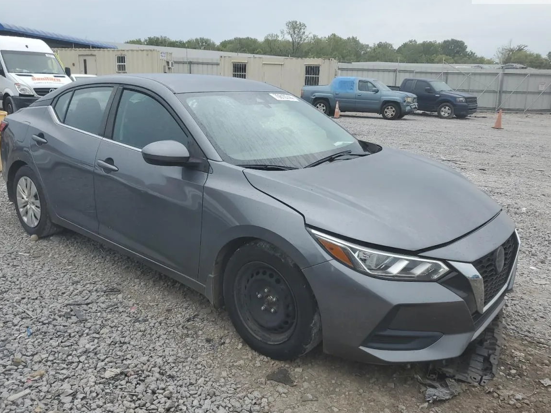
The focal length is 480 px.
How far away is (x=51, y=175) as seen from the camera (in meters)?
4.25

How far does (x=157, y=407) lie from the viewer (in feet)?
8.21

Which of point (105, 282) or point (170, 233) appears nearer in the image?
point (170, 233)

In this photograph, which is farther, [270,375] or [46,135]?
[46,135]

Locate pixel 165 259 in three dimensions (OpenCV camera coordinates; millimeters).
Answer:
(-773, 377, 3355)

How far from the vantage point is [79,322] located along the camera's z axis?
330cm

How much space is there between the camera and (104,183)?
369 centimetres

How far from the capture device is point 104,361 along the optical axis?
2.87m

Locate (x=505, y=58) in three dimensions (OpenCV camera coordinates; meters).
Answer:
(24.43, -15.73, 50.77)

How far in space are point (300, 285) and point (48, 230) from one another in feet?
10.1

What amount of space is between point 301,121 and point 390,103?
17335 mm

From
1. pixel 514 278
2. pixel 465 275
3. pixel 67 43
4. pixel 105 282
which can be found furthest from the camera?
pixel 67 43

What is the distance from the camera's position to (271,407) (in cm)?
252

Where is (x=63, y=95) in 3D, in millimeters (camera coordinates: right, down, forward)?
(-1982, -1037, 4468)

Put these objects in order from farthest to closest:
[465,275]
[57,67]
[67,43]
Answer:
1. [67,43]
2. [57,67]
3. [465,275]

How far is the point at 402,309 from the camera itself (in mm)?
2380

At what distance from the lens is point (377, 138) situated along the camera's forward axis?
13.2m

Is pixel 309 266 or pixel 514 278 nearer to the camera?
pixel 309 266

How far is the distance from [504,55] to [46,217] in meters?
56.0

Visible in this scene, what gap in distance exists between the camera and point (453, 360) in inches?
113

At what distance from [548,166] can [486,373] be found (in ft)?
27.8

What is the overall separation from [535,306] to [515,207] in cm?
310

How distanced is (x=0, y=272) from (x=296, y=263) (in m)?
2.85
